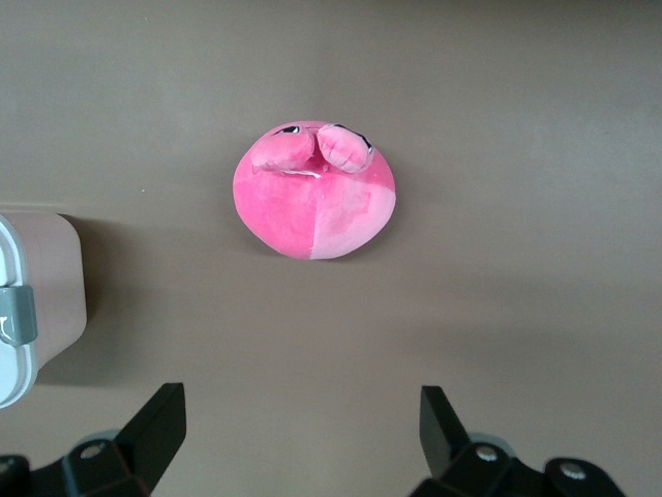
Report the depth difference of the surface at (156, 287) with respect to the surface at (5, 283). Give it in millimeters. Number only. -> 154
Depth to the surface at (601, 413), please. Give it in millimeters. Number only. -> 575
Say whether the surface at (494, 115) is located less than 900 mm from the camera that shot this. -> Yes.
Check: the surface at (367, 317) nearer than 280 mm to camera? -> No.
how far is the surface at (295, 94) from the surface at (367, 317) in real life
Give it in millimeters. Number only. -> 315
